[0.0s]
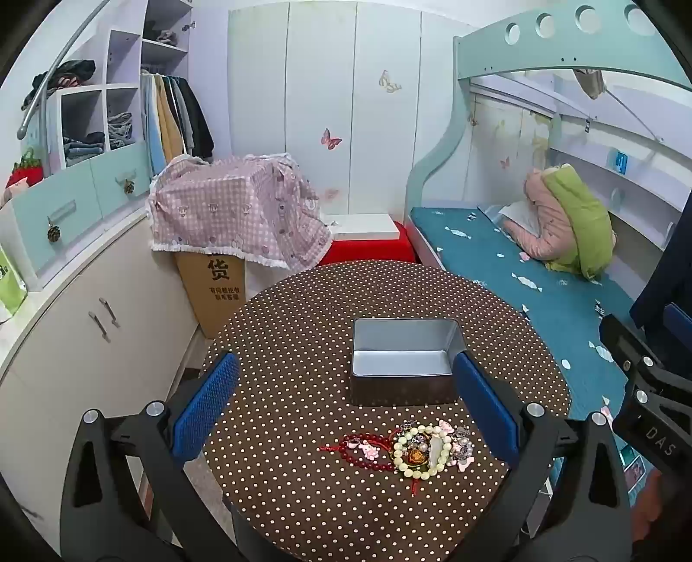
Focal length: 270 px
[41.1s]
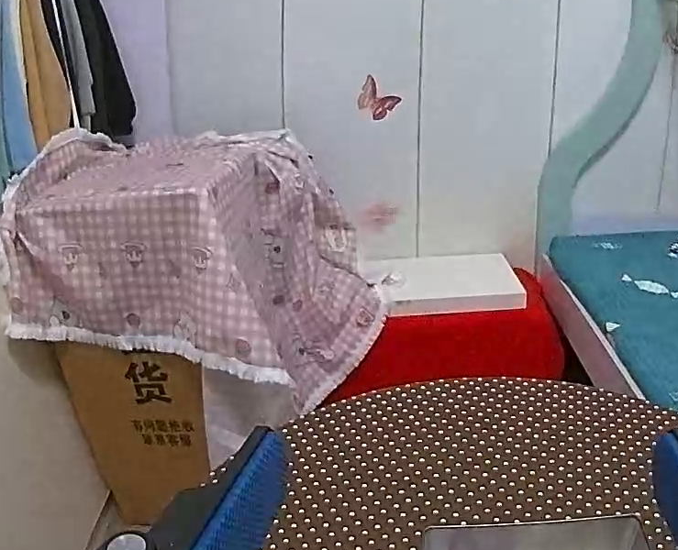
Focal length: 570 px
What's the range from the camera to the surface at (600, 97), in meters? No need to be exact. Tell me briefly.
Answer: 1.52 meters.
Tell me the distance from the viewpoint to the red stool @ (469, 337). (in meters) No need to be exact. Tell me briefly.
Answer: 1.46 meters from the camera.
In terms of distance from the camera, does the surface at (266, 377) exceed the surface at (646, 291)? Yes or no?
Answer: no
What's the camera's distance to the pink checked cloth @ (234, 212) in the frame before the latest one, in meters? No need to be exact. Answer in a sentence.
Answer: The pink checked cloth @ (234, 212) in the frame before the latest one sits about 0.93 meters away.
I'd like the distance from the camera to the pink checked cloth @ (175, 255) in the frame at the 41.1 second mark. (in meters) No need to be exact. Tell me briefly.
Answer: Roughly 1.01 meters from the viewpoint.
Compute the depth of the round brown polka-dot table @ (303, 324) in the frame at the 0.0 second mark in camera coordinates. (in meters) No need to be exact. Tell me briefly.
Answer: About 0.44 meters from the camera.
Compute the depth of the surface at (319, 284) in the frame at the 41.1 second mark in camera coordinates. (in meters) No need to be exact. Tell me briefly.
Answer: Depth: 1.46 meters.
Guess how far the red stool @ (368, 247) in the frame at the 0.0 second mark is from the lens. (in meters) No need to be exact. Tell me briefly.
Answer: Estimated at 1.47 meters.
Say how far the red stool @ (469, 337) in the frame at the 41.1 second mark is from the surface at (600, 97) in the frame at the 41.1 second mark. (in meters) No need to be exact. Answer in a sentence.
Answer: I get 0.84 meters.
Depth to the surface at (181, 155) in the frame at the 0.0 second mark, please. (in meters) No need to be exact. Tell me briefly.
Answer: Depth: 0.99 meters.
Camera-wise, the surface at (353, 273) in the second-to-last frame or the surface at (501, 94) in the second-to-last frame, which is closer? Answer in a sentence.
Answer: It looks like the surface at (353, 273) in the second-to-last frame is nearer.
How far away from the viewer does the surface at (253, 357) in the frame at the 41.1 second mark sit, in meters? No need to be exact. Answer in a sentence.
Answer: It's 0.99 meters away.
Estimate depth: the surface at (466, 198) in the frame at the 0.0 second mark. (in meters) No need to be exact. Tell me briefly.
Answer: Depth: 1.68 meters.
